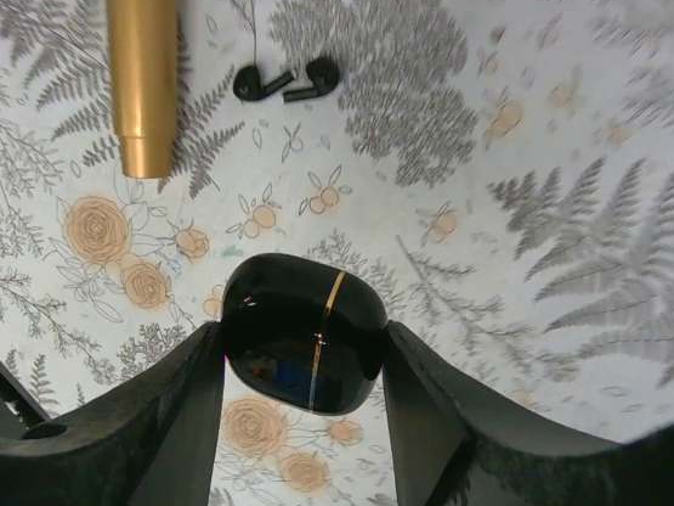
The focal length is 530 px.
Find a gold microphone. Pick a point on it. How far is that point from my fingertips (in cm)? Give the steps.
Where the fingertips would meet: pixel (303, 334), depth ≈ 14.9 cm
Gold microphone: pixel (139, 39), depth ≈ 24.1 cm
Ahead = object depth − fingertip depth = 24.1 − 14.9 = 9.2 cm
Right of the fingertips ≈ -7.6 cm
Down from the fingertips ≈ -12.4 cm
Total distance = √(ahead² + right² + down²) = √(9.2² + (-7.6)² + (-12.4)²) = 17.2 cm
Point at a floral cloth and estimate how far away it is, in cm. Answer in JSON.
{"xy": [545, 169], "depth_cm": 25.6}
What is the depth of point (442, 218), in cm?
26.9
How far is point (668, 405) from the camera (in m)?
0.276
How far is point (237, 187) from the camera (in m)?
0.281
